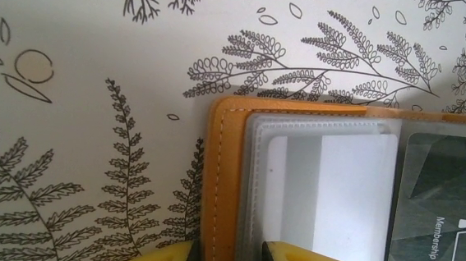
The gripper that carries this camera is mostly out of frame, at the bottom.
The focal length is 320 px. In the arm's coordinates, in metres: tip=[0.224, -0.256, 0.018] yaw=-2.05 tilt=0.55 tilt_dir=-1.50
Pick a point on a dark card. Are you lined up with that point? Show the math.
Dark card: at (443, 212)
Where the gripper would land: (230, 256)
Gap right in the picture ≈ 0.075 m
Gap up in the picture ≈ 0.004 m
Picture right, in the arm's axes = (cos(yaw), sin(yaw)) = (cos(-2.05), sin(-2.05)) = (-0.461, -0.887)
Picture up, in the arm's axes = (-sin(yaw), cos(yaw)) = (0.887, -0.461)
Move = gap right × picture right + gap up × picture up = 0.075 × (-0.461, -0.887) + 0.004 × (0.887, -0.461) = (-0.031, -0.068) m
Target = tip + move = (0.224, -0.256) + (-0.031, -0.068) = (0.193, -0.324) m
Length of the move = √((-0.031)² + (-0.068)²) = 0.075 m
Lined up (within 0.02 m)? 0.075 ≥ 0.02, so no
